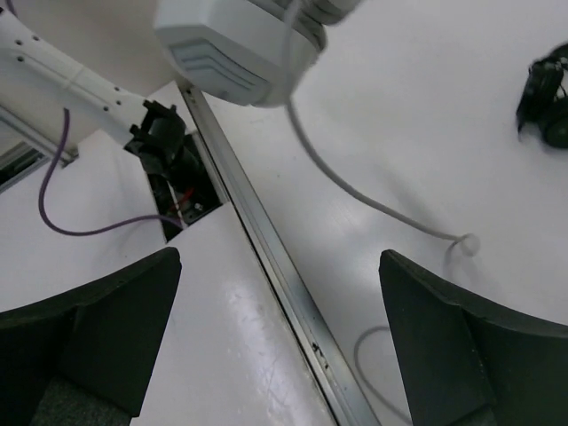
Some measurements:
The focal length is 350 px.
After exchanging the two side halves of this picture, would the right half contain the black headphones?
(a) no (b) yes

(a)

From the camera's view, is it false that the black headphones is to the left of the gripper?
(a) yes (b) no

(a)

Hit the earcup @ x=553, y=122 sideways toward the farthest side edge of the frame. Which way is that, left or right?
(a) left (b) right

(a)

